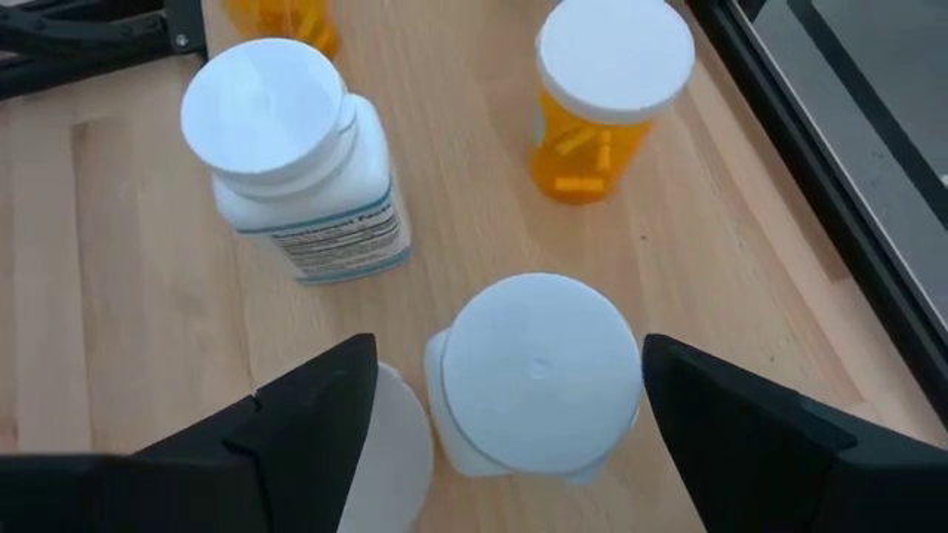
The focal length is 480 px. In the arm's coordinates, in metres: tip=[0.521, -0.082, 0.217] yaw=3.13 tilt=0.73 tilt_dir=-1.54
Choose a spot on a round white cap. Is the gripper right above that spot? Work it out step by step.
Round white cap: pixel (541, 364)
Where the gripper would land: (517, 351)
Error right in the picture ≈ 0.004 m
Error up in the picture ≈ -0.005 m
Picture right, in the arm's axes = (cos(yaw), sin(yaw)) = (cos(3.13), sin(3.13)) = (-1.000, 0.012)
Picture up, in the arm's axes = (-sin(yaw), cos(yaw)) = (-0.012, -1.000)
Move = error right * picture right + error up * picture up = 0.004 * (-1.000, 0.012) + (-0.005) * (-0.012, -1.000) = (-0.004, 0.005) m
Target = tip + move = (0.521, -0.082) + (-0.004, 0.005) = (0.517, -0.077) m
Length of the move = sqrt((-0.004)^2 + 0.005^2) = 0.006 m
Lined up (within 0.02 m)? 0.006 < 0.02, so yes
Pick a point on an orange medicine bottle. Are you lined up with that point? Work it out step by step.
Orange medicine bottle: pixel (613, 43)
Where the gripper would land: (517, 351)
Error right in the picture ≈ 0.031 m
Error up in the picture ≈ 0.090 m
Picture right, in the arm's axes = (cos(yaw), sin(yaw)) = (cos(3.13), sin(3.13)) = (-1.000, 0.012)
Picture up, in the arm's axes = (-sin(yaw), cos(yaw)) = (-0.012, -1.000)
Move = error right * picture right + error up * picture up = 0.031 * (-1.000, 0.012) + 0.090 * (-0.012, -1.000) = (-0.032, -0.090) m
Target = tip + move = (0.521, -0.082) + (-0.032, -0.090) = (0.489, -0.172) m
Length of the move = sqrt((-0.032)^2 + (-0.090)^2) = 0.096 m
Lined up (within 0.02 m)? 0.096 >= 0.02, so no
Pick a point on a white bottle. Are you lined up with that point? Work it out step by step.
White bottle: pixel (285, 133)
Where the gripper would land: (517, 351)
Error right in the picture ≈ -0.054 m
Error up in the picture ≈ 0.048 m
Picture right, in the arm's axes = (cos(yaw), sin(yaw)) = (cos(3.13), sin(3.13)) = (-1.000, 0.012)
Picture up, in the arm's axes = (-sin(yaw), cos(yaw)) = (-0.012, -1.000)
Move = error right * picture right + error up * picture up = -0.054 * (-1.000, 0.012) + 0.048 * (-0.012, -1.000) = (0.053, -0.049) m
Target = tip + move = (0.521, -0.082) + (0.053, -0.049) = (0.574, -0.131) m
Length of the move = sqrt(0.053^2 + (-0.049)^2) = 0.072 m
Lined up (within 0.02 m)? 0.072 >= 0.02, so no
